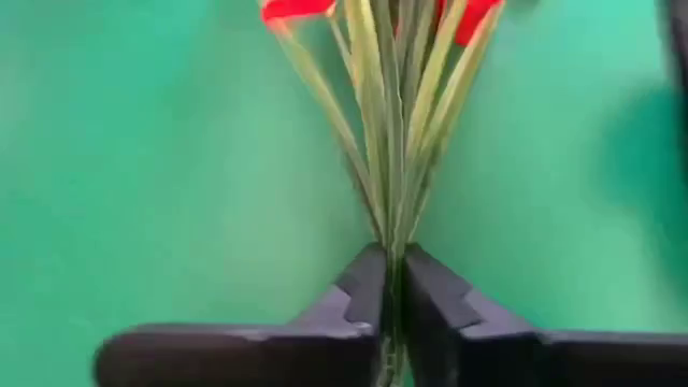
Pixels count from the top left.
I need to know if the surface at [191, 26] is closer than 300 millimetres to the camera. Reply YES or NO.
YES.
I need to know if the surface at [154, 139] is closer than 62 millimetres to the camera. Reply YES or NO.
NO.
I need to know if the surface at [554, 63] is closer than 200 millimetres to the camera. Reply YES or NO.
YES.
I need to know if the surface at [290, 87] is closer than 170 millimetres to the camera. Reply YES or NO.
YES.
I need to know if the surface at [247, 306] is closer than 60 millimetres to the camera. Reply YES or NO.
NO.
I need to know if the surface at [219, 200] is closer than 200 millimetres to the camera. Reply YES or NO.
YES.
